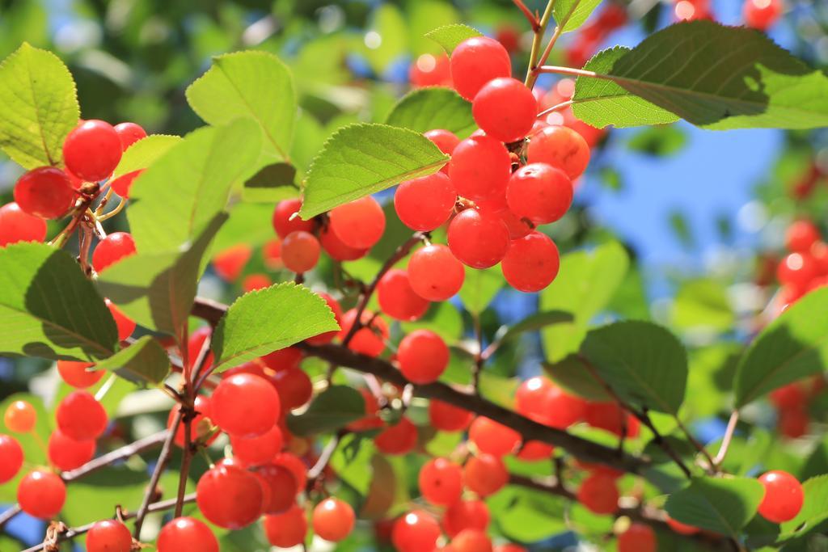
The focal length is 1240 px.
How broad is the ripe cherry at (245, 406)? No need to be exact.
roughly 13 millimeters
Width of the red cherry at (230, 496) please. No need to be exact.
roughly 13 millimeters
